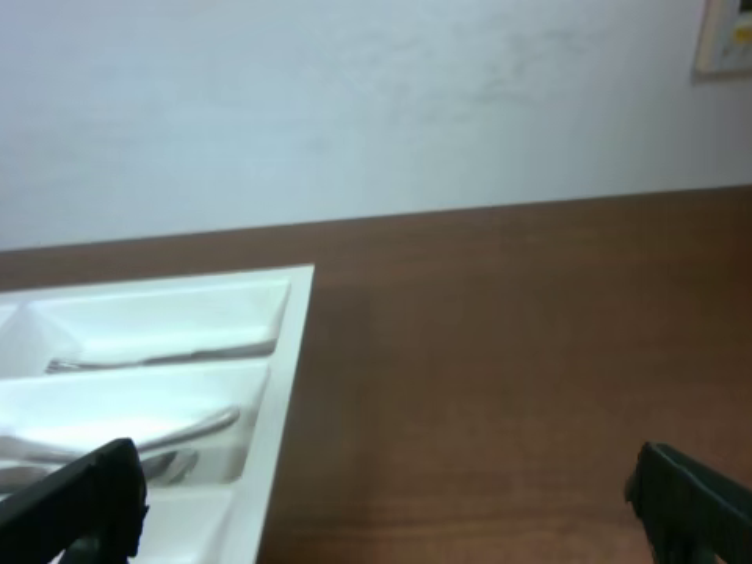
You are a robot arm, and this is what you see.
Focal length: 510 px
jaw tips to the thin metal utensil at (7, 447) forward along the gripper's pointing direction: 21.2 cm
TCP approach distance the white tray at (118, 398): 22.9 cm
the thin metal utensil at (7, 447) L/R of the jaws: left
